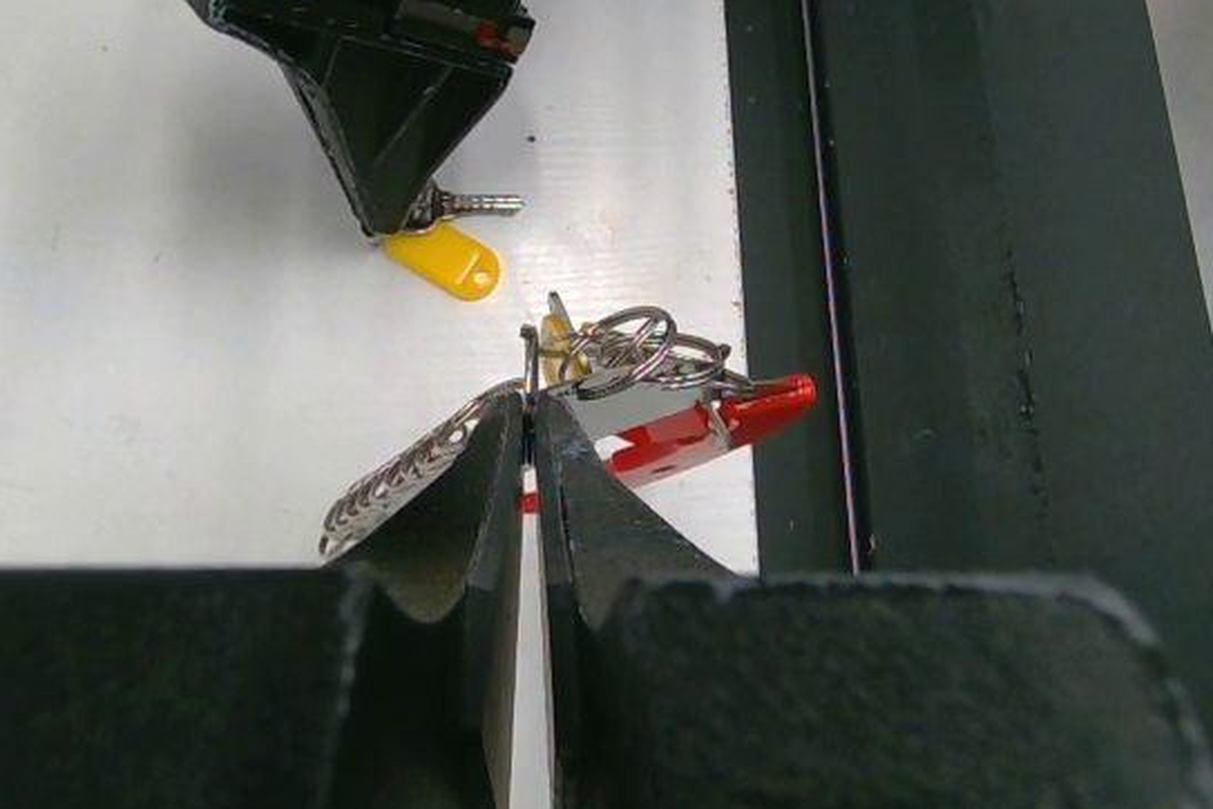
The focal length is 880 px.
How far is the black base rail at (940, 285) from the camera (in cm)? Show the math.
Physical size ≈ 16.4 cm
Opposite edges: (747, 298), (1195, 268)
Apparent size = √((1195 - 747)² + (298 - 268)²) = 449 px
Depth = focal length · physical size / apparent size = 880 · 16.4 / 449 = 32.1 cm
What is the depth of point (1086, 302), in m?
0.32
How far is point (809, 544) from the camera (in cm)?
30.3
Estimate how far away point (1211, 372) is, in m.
0.31
